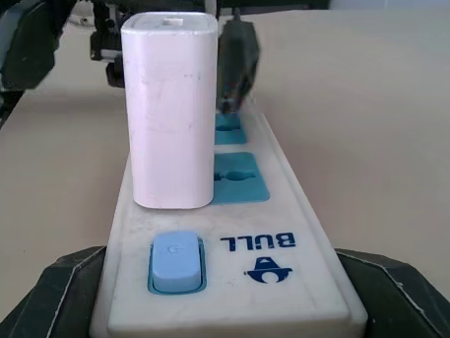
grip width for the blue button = 0.010 m
